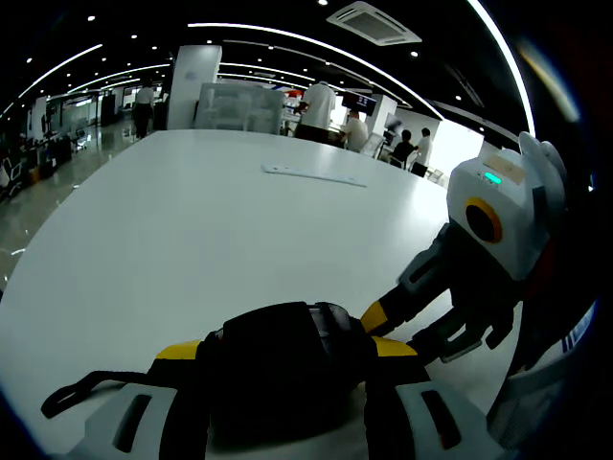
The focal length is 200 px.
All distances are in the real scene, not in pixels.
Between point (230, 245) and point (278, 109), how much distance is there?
1.016 metres

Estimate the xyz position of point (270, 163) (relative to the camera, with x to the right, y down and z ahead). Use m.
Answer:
(-0.065, -0.178, 0.441)

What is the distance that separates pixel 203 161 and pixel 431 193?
34.41 inches

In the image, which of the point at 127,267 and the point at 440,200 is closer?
the point at 127,267

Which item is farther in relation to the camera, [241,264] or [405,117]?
[405,117]

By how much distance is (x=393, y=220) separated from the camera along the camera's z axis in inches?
14.29

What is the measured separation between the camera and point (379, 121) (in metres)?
4.670

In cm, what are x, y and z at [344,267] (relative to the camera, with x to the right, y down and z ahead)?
(5.2, 3.1, 22.5)

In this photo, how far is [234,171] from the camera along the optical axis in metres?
0.365

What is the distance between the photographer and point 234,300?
160 mm

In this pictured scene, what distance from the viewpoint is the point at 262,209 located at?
0.278 metres

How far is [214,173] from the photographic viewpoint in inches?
13.24

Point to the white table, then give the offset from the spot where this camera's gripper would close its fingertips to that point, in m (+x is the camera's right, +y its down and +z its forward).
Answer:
(192,220), offset (-0.133, -0.082, 0.108)

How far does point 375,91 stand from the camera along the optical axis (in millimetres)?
4484

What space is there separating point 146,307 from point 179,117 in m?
4.663

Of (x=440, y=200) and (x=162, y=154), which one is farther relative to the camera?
(x=440, y=200)

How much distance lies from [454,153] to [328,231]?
5.953 m

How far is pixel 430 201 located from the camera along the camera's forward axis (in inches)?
23.65
